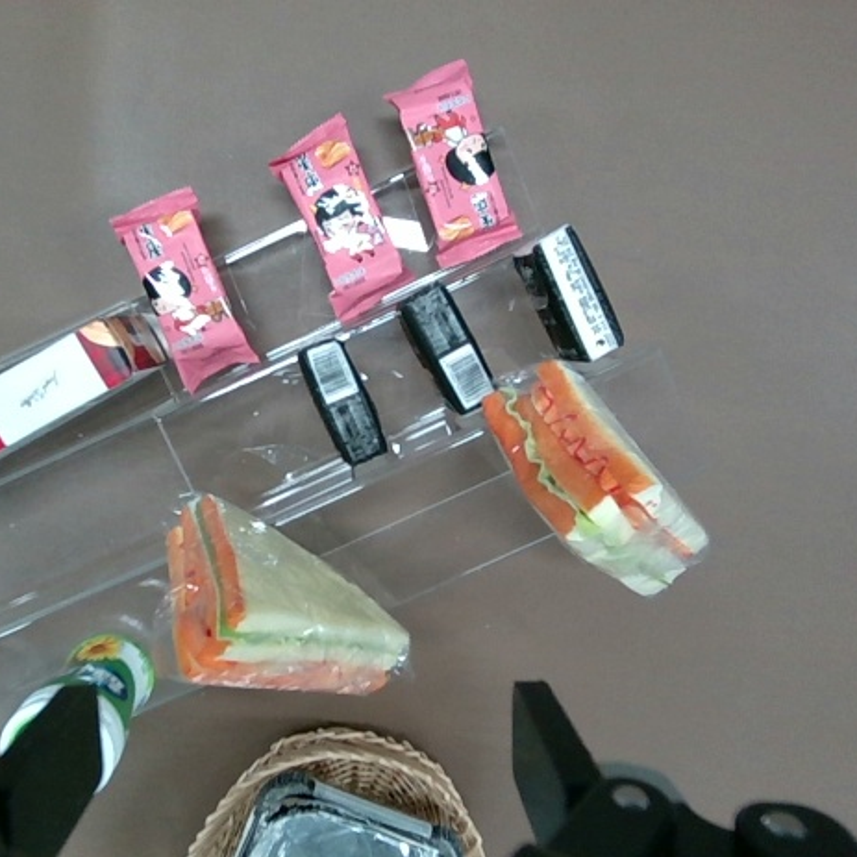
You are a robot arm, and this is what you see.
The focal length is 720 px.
wrist cam: the sandwich at (578, 467) above or below the jaws' center line, how far
[A] up 2.3 centimetres [B] down 2.3 centimetres
Answer: [A]
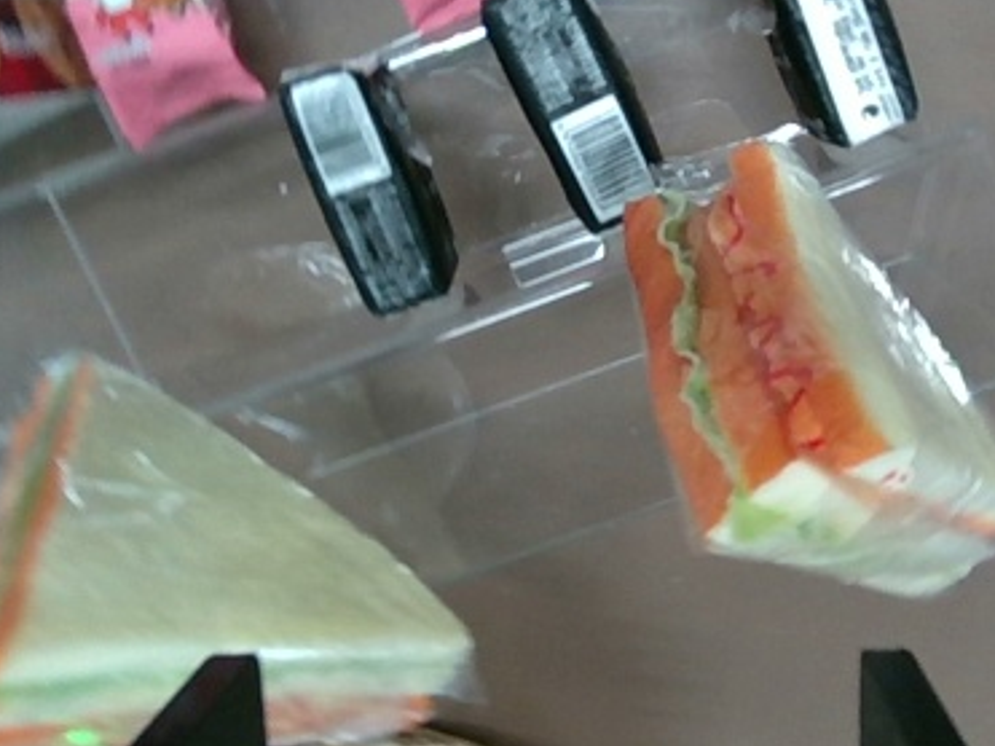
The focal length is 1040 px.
wrist cam: the sandwich at (835, 452) above or below the jaws' center line, how far
[A] down 2.1 centimetres [B] up 2.1 centimetres
Answer: [B]
